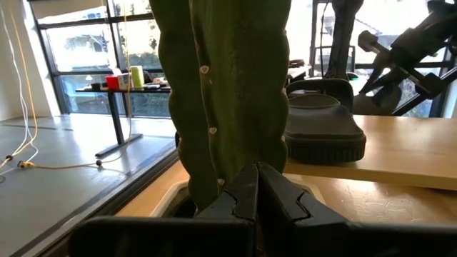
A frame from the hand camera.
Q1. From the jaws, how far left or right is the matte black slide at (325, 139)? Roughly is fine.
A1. Right 3 inches.

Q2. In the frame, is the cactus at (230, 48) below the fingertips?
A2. No.

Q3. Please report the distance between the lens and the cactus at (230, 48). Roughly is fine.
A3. 4 inches.

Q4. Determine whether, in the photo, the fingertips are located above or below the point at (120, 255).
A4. Above.

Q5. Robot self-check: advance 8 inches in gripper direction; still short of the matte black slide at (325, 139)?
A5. No.

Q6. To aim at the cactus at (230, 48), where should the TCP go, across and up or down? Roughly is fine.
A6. Left 0 inches and up 2 inches.

